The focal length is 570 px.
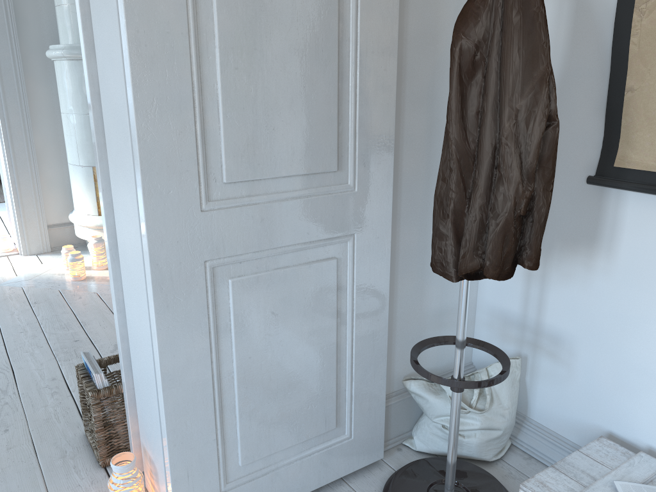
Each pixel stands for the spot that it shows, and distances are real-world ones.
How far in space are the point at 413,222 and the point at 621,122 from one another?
0.61m

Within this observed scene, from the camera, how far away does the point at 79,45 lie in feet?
10.8

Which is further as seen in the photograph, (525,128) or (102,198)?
(102,198)

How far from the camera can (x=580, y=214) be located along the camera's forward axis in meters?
1.60

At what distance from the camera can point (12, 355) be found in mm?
2484

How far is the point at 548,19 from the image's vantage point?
1.58m

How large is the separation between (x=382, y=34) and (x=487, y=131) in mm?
394

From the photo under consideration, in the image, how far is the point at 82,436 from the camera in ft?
6.32

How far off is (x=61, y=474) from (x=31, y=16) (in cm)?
305

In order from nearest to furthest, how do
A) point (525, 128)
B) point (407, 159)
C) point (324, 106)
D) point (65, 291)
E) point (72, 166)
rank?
point (525, 128), point (324, 106), point (407, 159), point (65, 291), point (72, 166)

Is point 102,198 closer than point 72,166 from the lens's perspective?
Yes

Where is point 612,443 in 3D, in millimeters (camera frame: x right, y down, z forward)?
(781, 513, 1558)

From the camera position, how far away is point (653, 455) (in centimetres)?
154

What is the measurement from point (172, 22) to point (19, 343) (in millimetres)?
2053

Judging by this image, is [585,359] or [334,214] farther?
[585,359]

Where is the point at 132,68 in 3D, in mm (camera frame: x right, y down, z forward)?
(-372, -358, 1080)

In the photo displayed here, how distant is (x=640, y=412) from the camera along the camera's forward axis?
61.2 inches

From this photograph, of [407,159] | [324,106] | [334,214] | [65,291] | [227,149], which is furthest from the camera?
[65,291]

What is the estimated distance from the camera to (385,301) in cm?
161

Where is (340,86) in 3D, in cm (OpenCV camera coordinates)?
(3, -41, 136)

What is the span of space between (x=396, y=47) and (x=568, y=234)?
733mm

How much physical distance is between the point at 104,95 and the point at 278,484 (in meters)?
1.10

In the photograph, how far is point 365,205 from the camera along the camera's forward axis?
1.48 m
